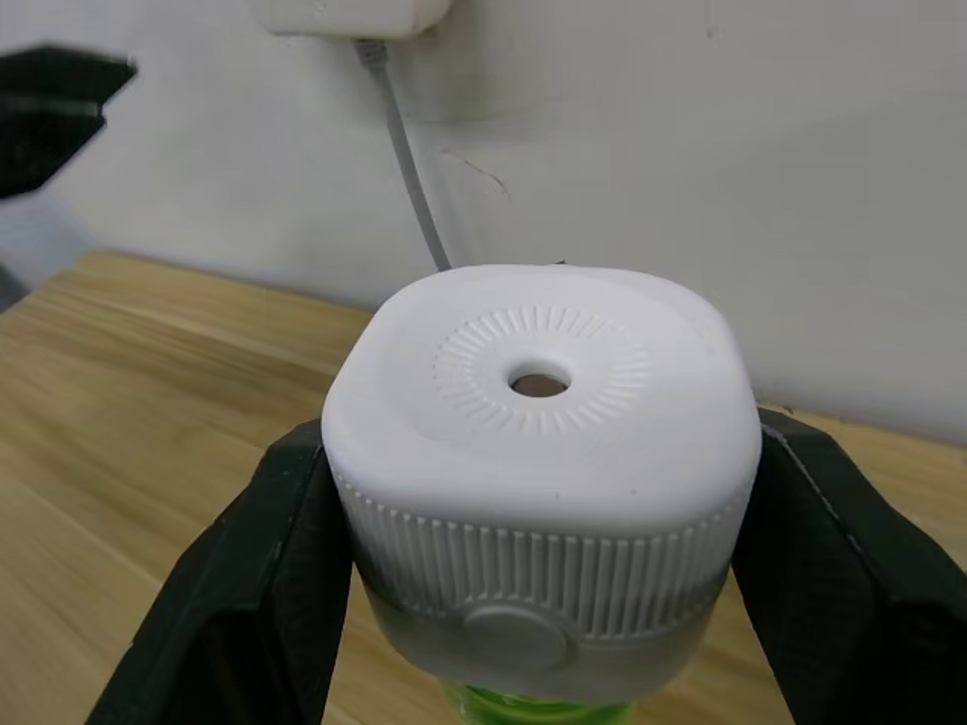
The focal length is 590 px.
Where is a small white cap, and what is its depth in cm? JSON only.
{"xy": [546, 539], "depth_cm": 6.3}
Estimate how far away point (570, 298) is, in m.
0.095
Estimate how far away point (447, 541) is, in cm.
6.5
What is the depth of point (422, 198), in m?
0.307
